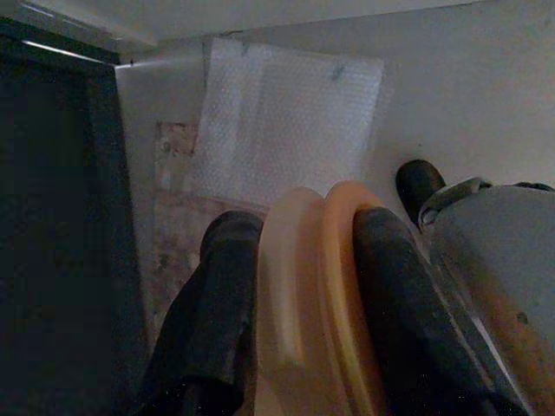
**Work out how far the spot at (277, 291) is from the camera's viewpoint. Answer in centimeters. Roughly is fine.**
7

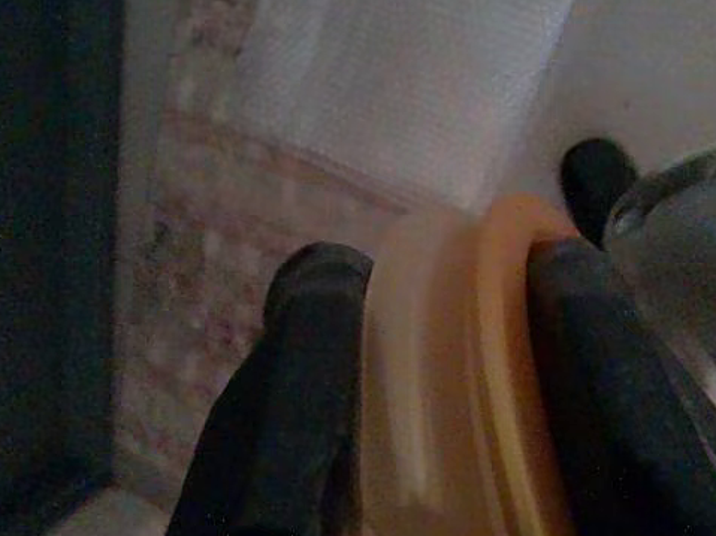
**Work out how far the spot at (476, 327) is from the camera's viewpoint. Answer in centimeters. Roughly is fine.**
7

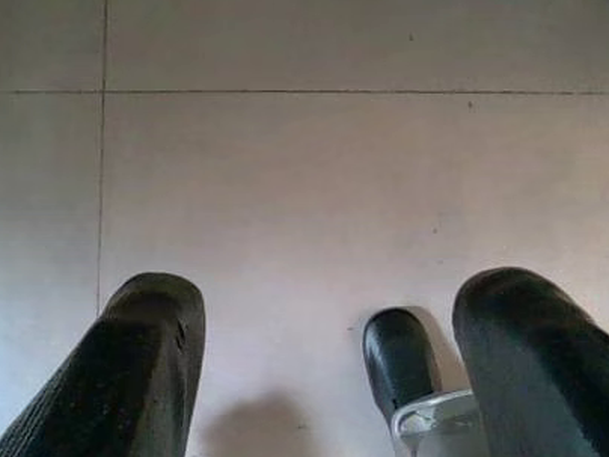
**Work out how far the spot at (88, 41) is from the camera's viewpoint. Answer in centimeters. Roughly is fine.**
70

